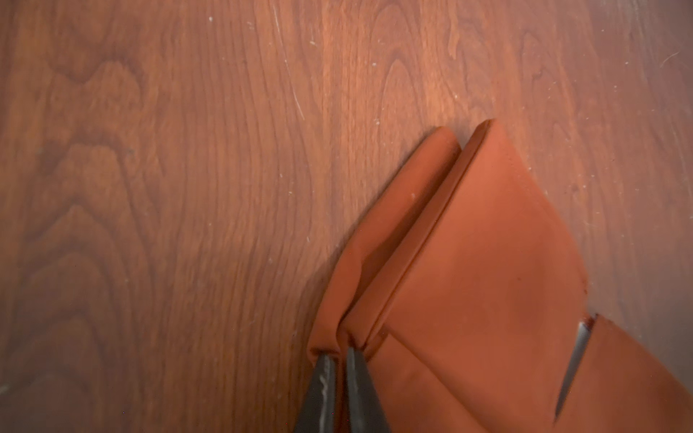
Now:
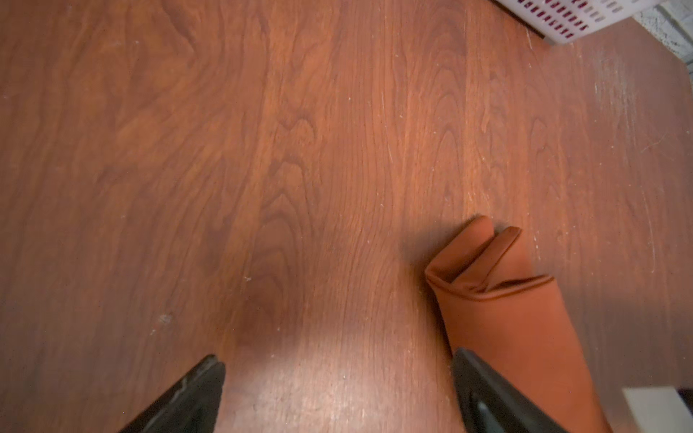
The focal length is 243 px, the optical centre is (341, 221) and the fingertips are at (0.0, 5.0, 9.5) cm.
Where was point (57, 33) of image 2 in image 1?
out of view
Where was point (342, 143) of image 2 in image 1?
[202, 97]
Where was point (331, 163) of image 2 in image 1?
[183, 135]
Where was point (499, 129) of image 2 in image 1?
[475, 51]
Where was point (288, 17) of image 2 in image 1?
out of view
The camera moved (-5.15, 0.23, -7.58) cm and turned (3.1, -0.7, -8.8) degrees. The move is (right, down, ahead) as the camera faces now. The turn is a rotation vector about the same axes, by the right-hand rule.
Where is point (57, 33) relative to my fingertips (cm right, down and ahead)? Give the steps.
In image 1: out of view, so can't triangulate
Depth ≈ 13.3 cm
Right of the camera ≈ -15.6 cm
Down from the camera ≈ -9.7 cm
Offset = (right, down, depth) - fingertips = (-15.6, -9.7, 13.3) - (0.0, 5.0, 9.5) = (-15.6, -14.7, 3.8) cm
Is that point where the fingertips would close? no
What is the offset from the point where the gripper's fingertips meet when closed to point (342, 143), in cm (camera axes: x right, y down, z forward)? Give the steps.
In image 1: (202, 97)
Lens distortion: small
Corrected for the turn = (202, 97) rotated by (-3.1, 0.7, 8.8) degrees = (229, 95)
Shift in x = 229 - 342 = -113 px
Pixels from centre = 229 - 341 = -112 px
Depth = (focal length · move right - pixels from centre · move ahead) / shift = (243 · (-5.15) - (-112) · (-7.58)) / (-113) = (-1251.45 - 848.96) / (-113) = -2100.41 / (-113) = 18.6 cm
Right of the camera ≈ 0.0 cm
Down from the camera ≈ -5.6 cm
Offset = (right, down, depth) - fingertips = (0.0, -5.6, 18.6) - (0.0, 5.0, 9.5) = (0.0, -10.6, 9.1) cm
Is that point where the fingertips would close? no
